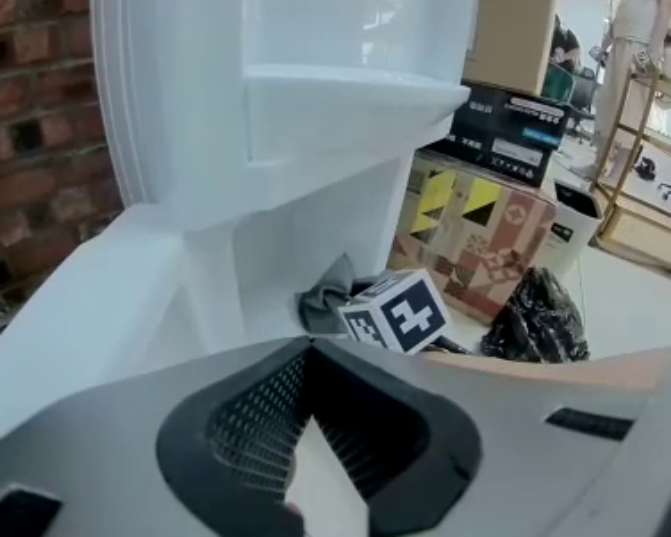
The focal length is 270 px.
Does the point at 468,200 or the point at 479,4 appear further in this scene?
the point at 468,200

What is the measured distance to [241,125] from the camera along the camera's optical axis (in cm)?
7.9

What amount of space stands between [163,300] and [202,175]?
0.044 meters

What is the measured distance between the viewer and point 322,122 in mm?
92

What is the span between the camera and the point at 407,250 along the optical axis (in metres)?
0.582

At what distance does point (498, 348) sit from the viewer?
0.494m

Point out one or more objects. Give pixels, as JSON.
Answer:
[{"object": "open door", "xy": [49, 339]}]

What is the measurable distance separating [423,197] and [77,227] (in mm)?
598

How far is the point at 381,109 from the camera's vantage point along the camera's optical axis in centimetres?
9.7

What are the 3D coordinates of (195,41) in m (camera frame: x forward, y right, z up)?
(0.051, -0.039, 0.061)

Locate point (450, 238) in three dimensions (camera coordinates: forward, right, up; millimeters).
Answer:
(504, 223, 52)

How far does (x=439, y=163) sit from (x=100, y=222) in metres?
0.584

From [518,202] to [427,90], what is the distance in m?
0.388

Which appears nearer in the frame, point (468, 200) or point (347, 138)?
point (347, 138)

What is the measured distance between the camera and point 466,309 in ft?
1.853

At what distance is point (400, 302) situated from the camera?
235 millimetres

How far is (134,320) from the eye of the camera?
6.7 centimetres

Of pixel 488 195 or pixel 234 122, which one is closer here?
pixel 234 122
